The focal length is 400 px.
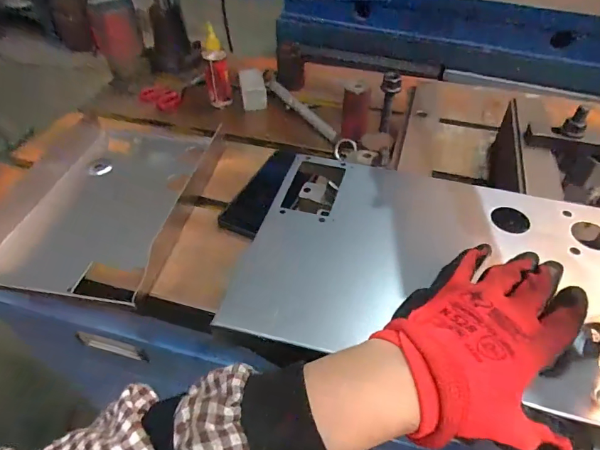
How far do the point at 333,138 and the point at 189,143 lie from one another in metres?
0.279

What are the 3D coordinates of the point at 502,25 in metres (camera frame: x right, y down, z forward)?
(0.535, -0.524, 1.043)

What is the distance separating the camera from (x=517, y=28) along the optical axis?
1.033 metres

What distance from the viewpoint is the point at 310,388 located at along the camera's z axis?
0.214 metres

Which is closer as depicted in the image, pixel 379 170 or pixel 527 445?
pixel 527 445

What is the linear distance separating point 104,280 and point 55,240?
0.157 m

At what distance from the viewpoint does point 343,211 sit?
35.6 cm

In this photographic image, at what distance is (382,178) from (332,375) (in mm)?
216

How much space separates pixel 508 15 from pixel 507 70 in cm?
14.0

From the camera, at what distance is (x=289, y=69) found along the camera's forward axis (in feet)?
2.464

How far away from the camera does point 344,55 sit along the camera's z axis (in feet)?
3.805

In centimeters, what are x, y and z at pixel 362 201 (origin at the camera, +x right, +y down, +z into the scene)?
(5.7, -2.1, 36.3)

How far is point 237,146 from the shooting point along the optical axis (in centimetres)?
63.8

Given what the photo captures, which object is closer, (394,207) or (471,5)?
(394,207)

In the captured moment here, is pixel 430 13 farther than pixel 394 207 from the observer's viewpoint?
Yes

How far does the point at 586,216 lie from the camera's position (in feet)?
1.141

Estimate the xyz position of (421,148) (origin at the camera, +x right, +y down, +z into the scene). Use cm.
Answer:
(15.4, -9.8, 50.7)

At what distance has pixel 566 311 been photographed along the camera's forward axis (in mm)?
252

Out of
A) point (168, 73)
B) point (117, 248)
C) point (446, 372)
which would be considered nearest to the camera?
point (446, 372)

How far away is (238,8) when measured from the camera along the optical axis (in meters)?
0.958

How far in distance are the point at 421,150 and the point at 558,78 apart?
0.800 m

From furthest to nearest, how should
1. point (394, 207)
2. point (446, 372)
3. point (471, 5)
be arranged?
point (471, 5), point (394, 207), point (446, 372)

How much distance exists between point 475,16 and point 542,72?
0.754 feet
